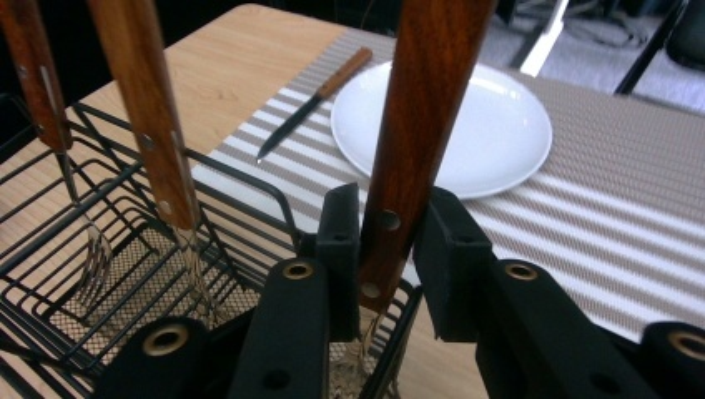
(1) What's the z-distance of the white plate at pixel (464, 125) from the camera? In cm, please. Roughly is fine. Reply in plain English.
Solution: I'd estimate 35 cm.
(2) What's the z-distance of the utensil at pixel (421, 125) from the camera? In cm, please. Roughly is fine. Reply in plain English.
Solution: I'd estimate 7 cm.
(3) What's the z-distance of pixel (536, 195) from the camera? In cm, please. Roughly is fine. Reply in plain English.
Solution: I'd estimate 30 cm.
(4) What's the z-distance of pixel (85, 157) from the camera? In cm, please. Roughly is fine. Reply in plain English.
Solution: I'd estimate 37 cm.
